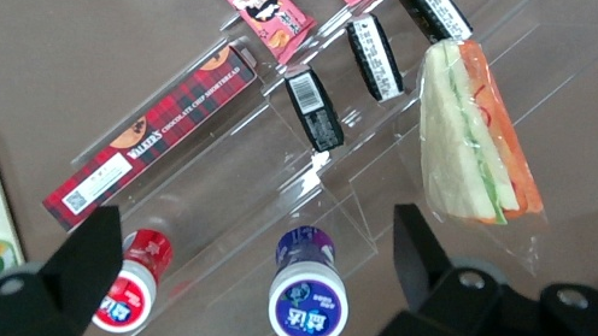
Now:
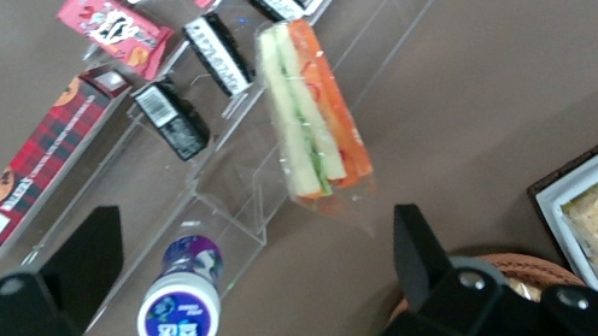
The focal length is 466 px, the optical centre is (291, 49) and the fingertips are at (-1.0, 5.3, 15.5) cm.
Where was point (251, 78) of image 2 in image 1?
[401, 87]
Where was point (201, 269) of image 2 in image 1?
[330, 263]
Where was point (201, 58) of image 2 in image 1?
[360, 56]
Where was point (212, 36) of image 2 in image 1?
[377, 37]
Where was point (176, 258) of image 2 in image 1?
[302, 246]
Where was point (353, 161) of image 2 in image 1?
[525, 196]
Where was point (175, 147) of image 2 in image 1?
[313, 137]
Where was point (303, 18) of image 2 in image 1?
[472, 40]
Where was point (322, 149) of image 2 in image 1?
[495, 175]
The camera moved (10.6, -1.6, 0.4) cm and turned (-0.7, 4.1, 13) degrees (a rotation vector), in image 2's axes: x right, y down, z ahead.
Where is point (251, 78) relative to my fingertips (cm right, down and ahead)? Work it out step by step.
Same point in image 1: (401, 87)
Lens distortion: small
With the camera's turn undone = (401, 87) rotated by (0.7, -4.1, -13) degrees = (372, 59)
Shift in x = 372 − 251 = 121 px
Pixels from centre = 372 − 291 = 81 px
Depth = (focal length × move right − pixels from centre × move ahead) / shift = (466 × 10.6 − 81 × 0.4) / 121 = (4939.6 − 32.4) / 121 = 4907.2 / 121 = 40.6 cm
Right of the camera = (x − centre x) × depth / focal length = (251 − 291) × 40.6 / 466 = -3.5 cm
Down from the camera = (y − centre y) × depth / focal length = (78 − 49) × 40.6 / 466 = 2.5 cm
From the fingertips = (right, down, depth) − fingertips = (-3.5, 2.5, 40.6) − (-1.0, 5.3, 15.5) = (-2.5, -2.8, 25.1) cm
Between the fingers? no
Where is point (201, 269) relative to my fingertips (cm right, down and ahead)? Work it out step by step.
Same point in image 1: (330, 263)
Lens distortion: small
With the camera's turn undone = (330, 263) rotated by (0.7, -4.1, -13) degrees = (343, 244)
Shift in x = 343 − 201 = 142 px
Pixels from centre = 343 − 291 = 52 px
Depth = (focal length × move right − pixels from centre × move ahead) / shift = (466 × 10.6 − 52 × 0.4) / 142 = (4939.6 − 20.8) / 142 = 4918.8 / 142 = 34.6 cm
Right of the camera = (x − centre x) × depth / focal length = (201 − 291) × 34.6 / 466 = -6.7 cm
Down from the camera = (y − centre y) × depth / focal length = (269 − 49) × 34.6 / 466 = 16.3 cm
From the fingertips = (right, down, depth) − fingertips = (-6.7, 16.3, 34.6) − (-1.0, 5.3, 15.5) = (-5.7, 11.0, 19.1) cm
Between the fingers? no
